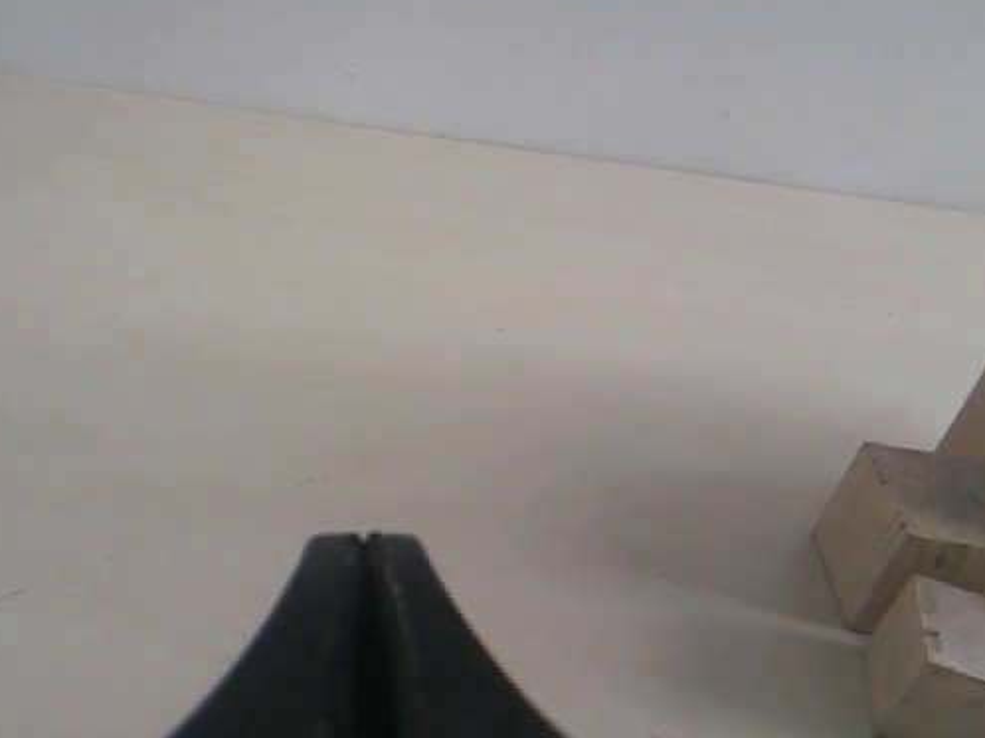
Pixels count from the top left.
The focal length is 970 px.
- Left/right offset of the small cube located at (934, 644) with respect to the end effector, in centimetres? Number only. Count right as positive.
= 17.3
- Estimate how much forward motion is left before the fingertips draw even with the small cube located at (934, 644). Give it in centimetres. Number only.
= 14.9
